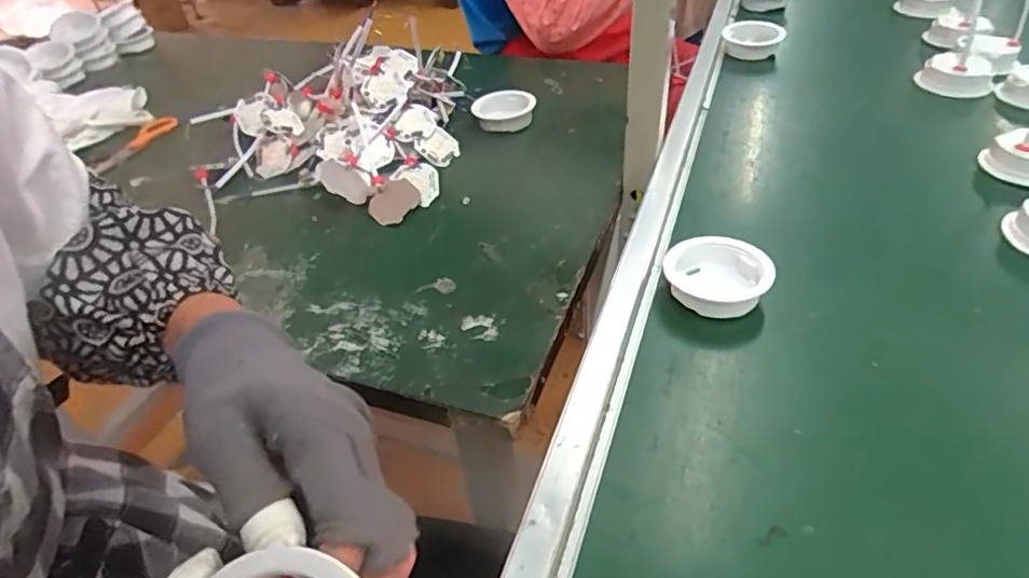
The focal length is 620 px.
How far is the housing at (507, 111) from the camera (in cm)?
71.5
